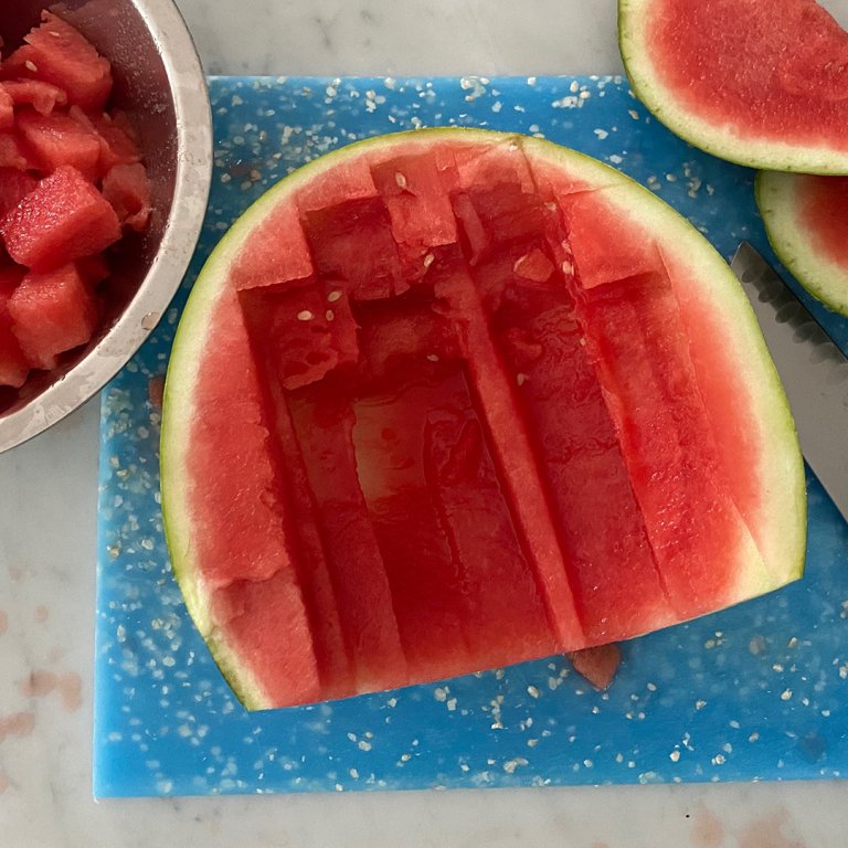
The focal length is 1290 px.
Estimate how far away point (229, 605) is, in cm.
44.4
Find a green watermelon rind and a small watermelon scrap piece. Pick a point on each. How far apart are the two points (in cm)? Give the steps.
Green watermelon rind: pixel (642, 211), depth: about 45.5 cm
Small watermelon scrap piece: pixel (63, 62), depth: about 46.9 cm
Difference in the image plane: about 21.5 cm
Depth difference = 46.9 - 45.5 = 1.4 cm
Straight-line distance = sqrt(difference in the image plane^2 + depth difference^2) = sqrt(21.5^2 + 1.4^2) = 21.5 cm
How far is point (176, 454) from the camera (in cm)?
44.4
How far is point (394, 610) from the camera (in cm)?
47.5
